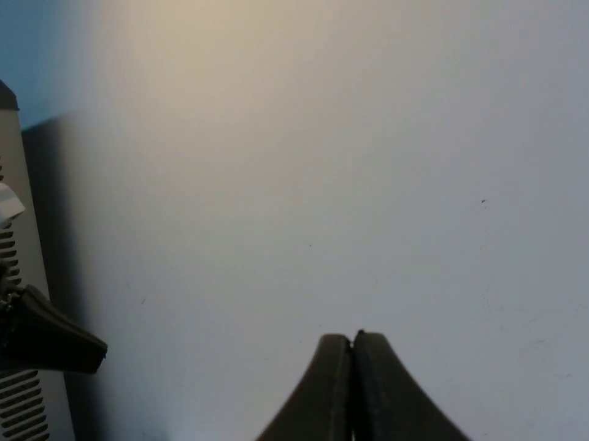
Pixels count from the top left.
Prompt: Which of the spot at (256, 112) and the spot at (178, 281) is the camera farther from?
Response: The spot at (178, 281).

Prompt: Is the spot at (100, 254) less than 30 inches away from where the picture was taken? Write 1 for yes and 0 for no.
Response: 0

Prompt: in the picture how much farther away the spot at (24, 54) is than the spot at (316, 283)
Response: 17 inches.

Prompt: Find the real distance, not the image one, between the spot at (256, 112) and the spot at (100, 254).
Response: 20 inches.

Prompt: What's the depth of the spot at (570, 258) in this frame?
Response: 22 inches.

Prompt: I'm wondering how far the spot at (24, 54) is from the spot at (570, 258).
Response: 45 inches.

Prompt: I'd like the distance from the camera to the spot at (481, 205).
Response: 24 inches.

